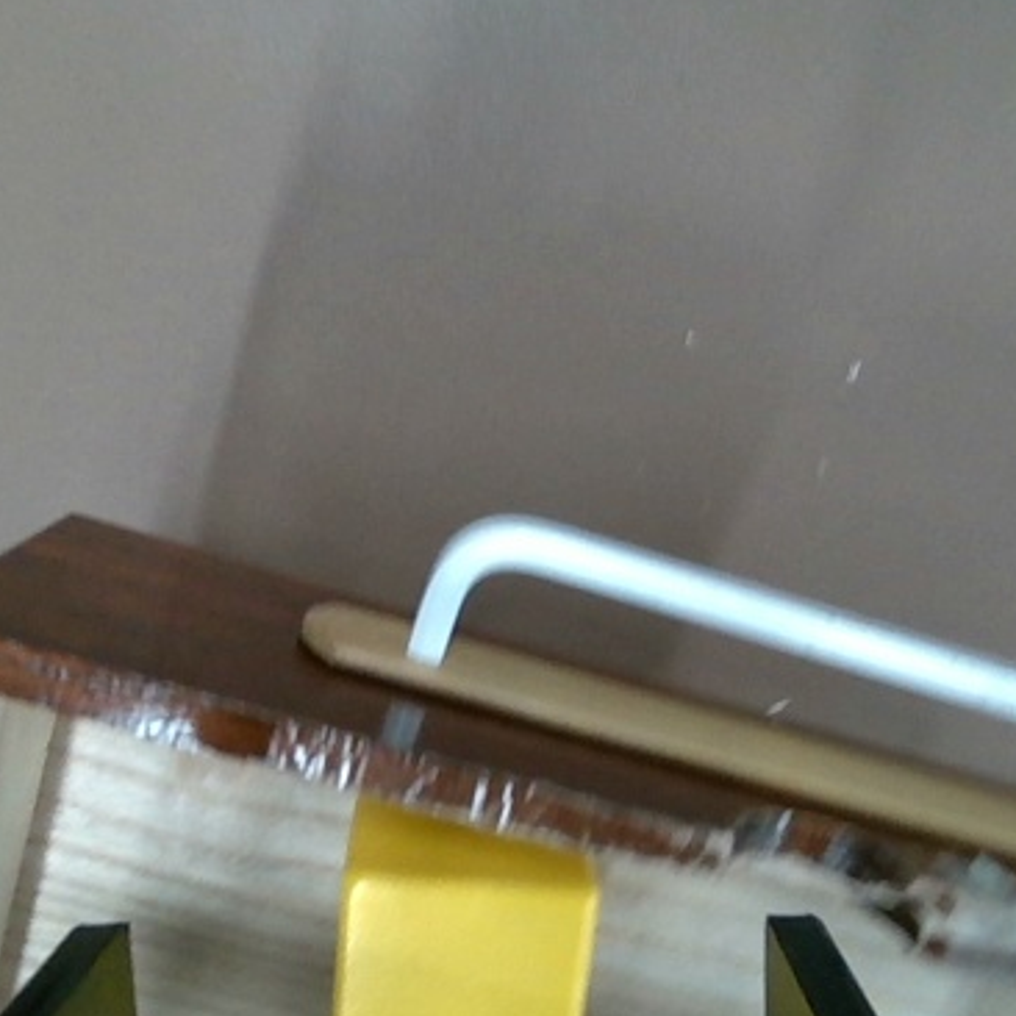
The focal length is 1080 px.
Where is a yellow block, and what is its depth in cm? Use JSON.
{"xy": [467, 925], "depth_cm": 20.4}
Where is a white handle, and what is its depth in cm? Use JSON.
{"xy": [564, 556], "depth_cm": 20.6}
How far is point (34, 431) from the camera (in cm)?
33.7
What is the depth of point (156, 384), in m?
0.34
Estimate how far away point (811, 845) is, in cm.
20.0
